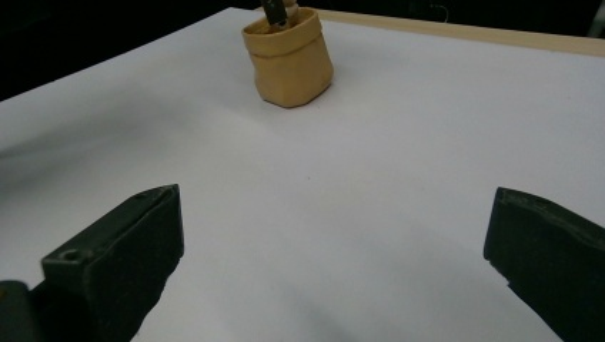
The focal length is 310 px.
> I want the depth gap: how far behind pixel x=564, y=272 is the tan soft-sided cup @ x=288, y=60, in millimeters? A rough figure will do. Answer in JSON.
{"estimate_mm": 225}
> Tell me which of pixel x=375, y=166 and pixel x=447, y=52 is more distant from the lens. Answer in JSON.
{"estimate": "pixel x=447, y=52"}
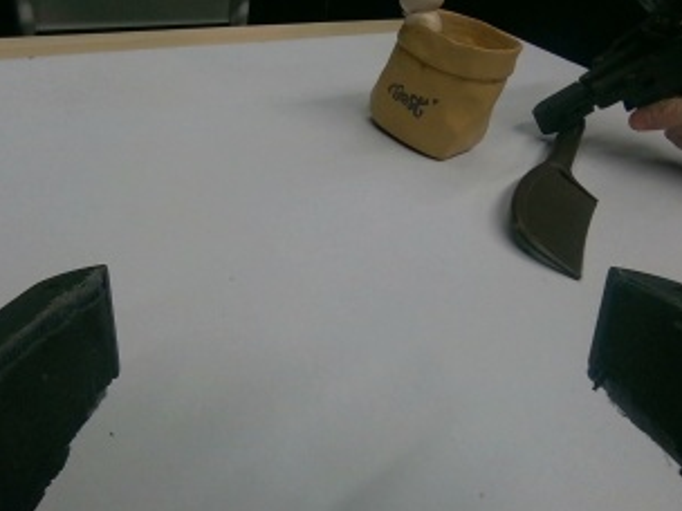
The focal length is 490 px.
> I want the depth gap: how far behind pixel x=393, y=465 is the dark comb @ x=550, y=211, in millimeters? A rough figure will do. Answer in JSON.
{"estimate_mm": 136}
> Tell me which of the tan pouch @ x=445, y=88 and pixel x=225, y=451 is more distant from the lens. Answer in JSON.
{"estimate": "tan pouch @ x=445, y=88"}
